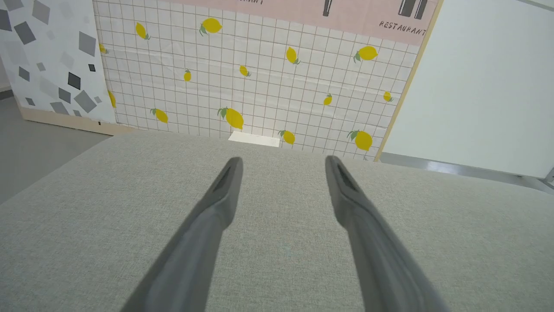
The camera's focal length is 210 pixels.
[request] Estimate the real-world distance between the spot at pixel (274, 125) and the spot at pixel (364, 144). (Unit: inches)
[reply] 16.3 in.
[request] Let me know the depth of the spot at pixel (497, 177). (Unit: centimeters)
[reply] 118.3 cm.
